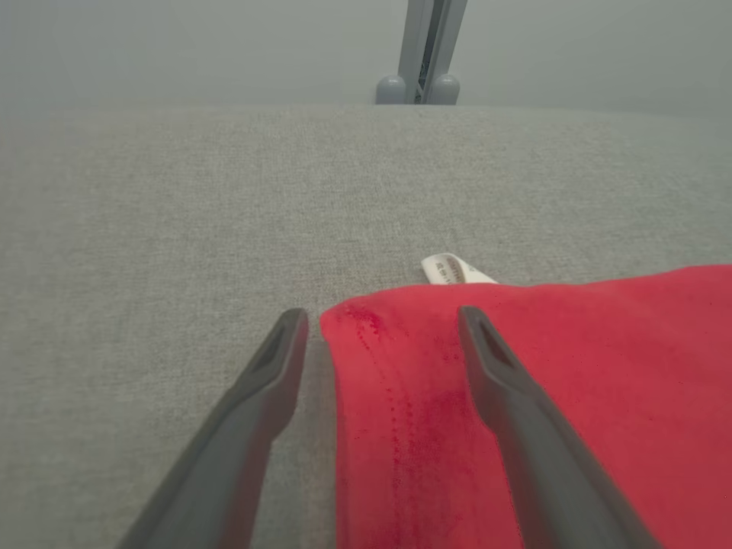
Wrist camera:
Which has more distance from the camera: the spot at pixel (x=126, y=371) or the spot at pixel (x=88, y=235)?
The spot at pixel (x=88, y=235).
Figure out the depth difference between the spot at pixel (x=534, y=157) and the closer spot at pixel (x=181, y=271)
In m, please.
~0.074 m.
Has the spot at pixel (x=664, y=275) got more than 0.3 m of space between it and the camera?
No.
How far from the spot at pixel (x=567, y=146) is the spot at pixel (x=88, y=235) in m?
~0.257 m.
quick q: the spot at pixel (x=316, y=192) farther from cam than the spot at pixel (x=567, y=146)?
No.
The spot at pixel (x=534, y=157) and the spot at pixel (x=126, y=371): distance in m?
~0.224 m.
